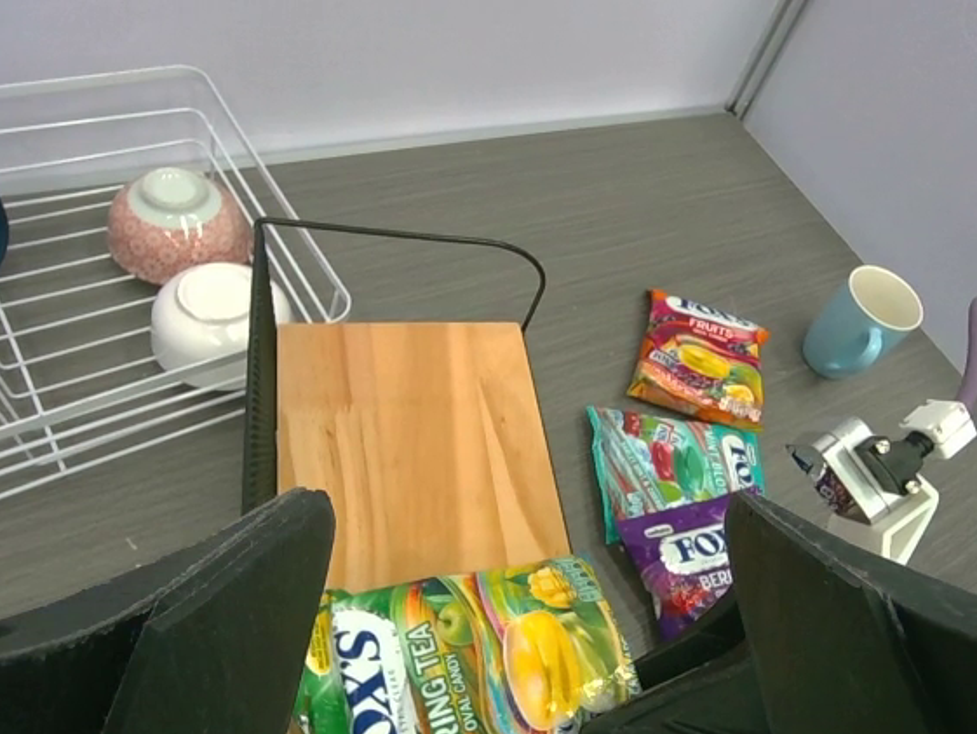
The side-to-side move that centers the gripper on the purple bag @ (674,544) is 10.7 cm right.
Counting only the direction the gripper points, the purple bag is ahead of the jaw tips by 18.4 cm.
